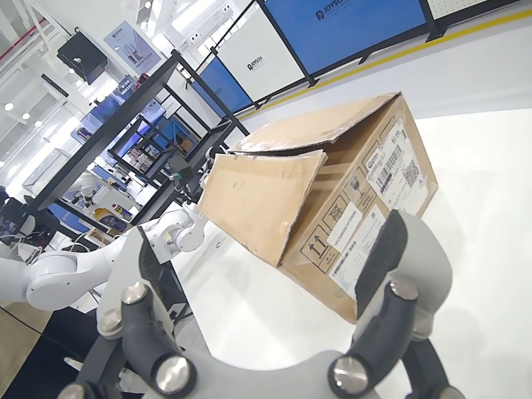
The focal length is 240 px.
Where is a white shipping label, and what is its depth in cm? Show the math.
Position in the image: (345, 272)
Endpoints: (341, 287), (371, 209)
Span in pixels = √((371 − 341)² + (287 − 209)²) = 84 px
Actual span ≈ 9.8 cm
Distance = focal length × actual span / span in pixels = 240 × 9.8 / 84 = 28.0 cm
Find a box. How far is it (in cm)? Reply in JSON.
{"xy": [307, 192], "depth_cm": 23.0}
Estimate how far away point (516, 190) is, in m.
0.27
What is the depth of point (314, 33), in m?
2.49
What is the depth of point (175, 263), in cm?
74.1
